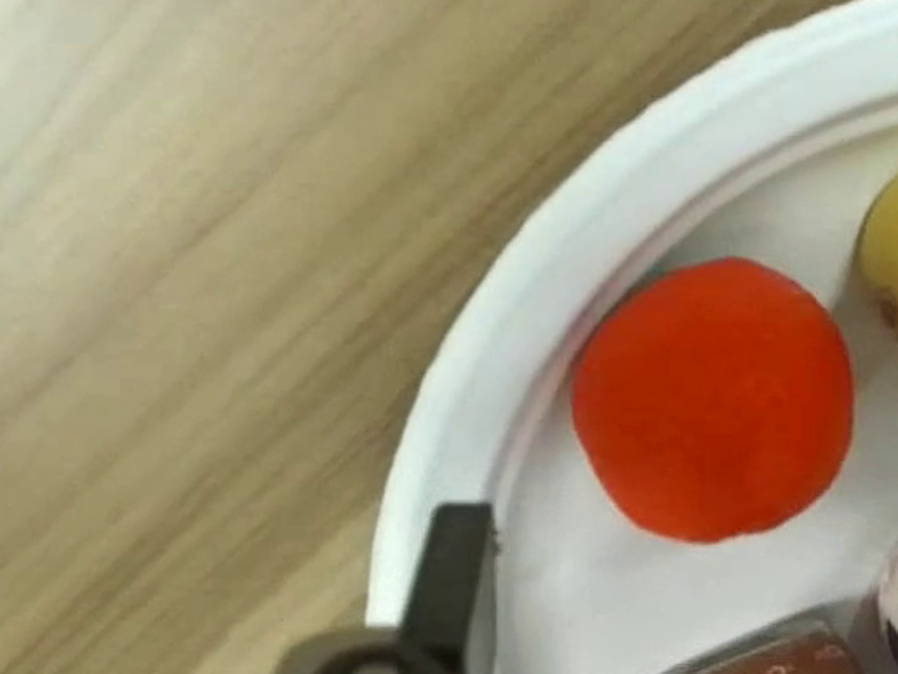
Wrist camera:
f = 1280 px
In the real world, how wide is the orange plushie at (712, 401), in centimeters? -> Around 4.6 cm.
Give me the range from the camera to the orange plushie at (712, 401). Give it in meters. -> Around 0.199 m.
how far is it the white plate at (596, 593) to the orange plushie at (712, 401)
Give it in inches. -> Around 2.3 in.
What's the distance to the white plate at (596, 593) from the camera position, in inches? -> Around 9.5 in.
